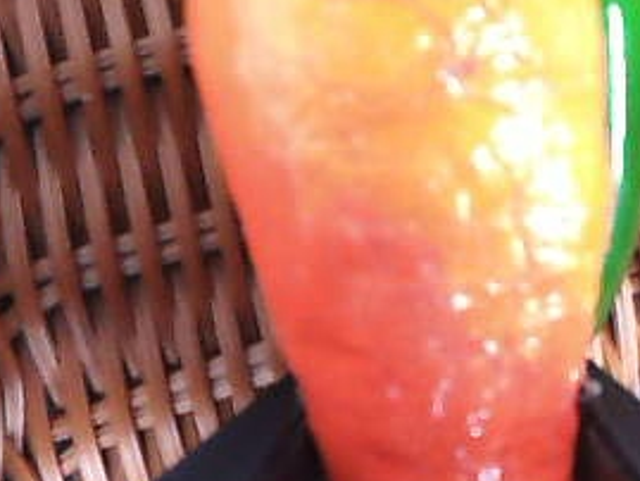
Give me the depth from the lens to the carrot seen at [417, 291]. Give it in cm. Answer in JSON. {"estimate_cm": 9.7}
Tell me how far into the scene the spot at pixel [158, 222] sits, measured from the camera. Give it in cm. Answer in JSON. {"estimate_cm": 15.4}
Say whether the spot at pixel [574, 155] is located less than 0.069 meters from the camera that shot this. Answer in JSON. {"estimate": false}
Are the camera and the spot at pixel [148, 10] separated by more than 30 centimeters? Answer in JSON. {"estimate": false}
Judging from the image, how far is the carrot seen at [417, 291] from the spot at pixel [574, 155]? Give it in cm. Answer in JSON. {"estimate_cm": 1.9}
